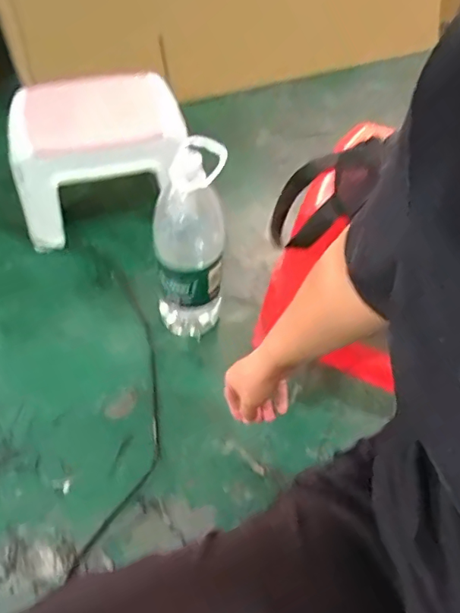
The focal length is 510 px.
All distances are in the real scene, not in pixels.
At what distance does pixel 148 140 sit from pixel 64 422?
1.569 feet

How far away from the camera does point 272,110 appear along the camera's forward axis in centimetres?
124.9

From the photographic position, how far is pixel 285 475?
717 mm

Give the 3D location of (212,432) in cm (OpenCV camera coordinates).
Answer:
(-2.5, 18.4, 74.1)

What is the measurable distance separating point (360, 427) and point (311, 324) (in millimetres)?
323

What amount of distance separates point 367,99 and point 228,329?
2.671 feet

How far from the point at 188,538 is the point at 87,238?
554mm

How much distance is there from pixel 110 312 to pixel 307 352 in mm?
481

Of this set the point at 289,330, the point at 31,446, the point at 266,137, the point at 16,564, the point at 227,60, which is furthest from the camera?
the point at 227,60

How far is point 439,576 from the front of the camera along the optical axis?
0.27 metres

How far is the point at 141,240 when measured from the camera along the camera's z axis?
0.93 m

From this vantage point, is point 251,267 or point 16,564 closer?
point 16,564

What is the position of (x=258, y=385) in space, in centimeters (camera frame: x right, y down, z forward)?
(3.2, 8.9, 57.2)

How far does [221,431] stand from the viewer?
0.74m

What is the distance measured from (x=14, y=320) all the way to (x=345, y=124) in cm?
92.3

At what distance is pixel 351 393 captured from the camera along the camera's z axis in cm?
79.2

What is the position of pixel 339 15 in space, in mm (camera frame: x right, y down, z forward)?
(310, -821, 1422)

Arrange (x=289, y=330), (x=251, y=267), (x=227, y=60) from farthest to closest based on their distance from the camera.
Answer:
(x=227, y=60) > (x=251, y=267) > (x=289, y=330)

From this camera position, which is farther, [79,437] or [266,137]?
[266,137]

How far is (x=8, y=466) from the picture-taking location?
709mm

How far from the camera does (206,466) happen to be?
0.72 metres

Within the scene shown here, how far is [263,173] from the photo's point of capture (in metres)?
1.14

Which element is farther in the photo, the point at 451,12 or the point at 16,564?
the point at 451,12
